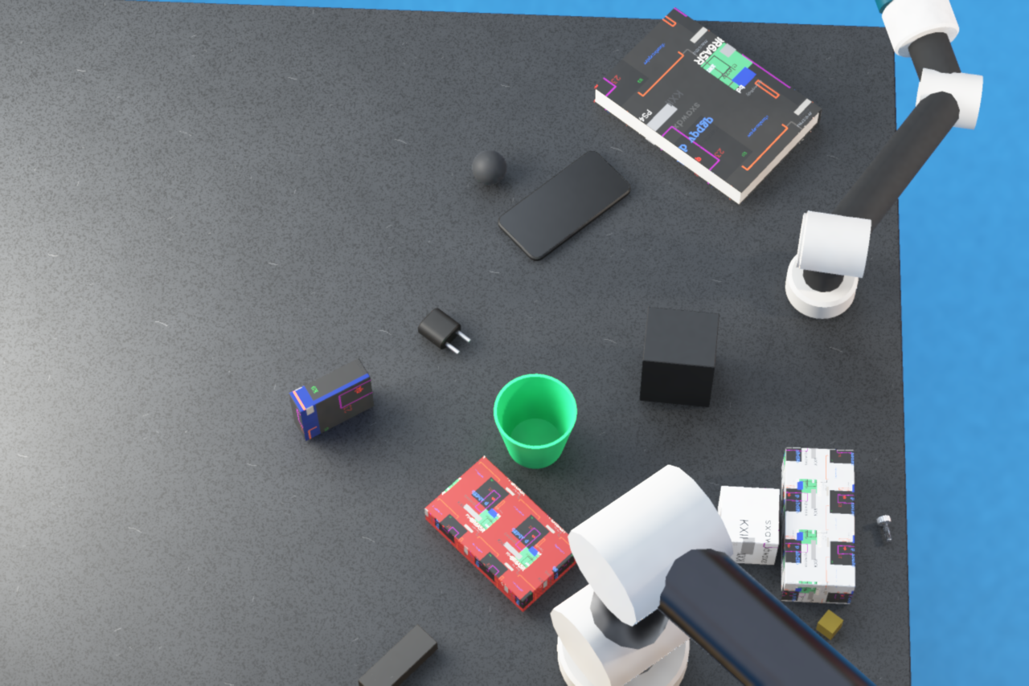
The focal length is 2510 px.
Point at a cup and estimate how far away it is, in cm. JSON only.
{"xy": [534, 418], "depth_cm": 272.9}
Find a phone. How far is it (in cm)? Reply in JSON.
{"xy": [563, 206], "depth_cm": 284.8}
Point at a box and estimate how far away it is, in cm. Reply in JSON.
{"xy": [331, 399], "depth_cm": 267.4}
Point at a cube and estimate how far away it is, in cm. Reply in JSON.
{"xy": [830, 624], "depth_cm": 260.1}
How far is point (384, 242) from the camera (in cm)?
283.7
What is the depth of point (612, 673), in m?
2.47
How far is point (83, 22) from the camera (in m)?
2.98
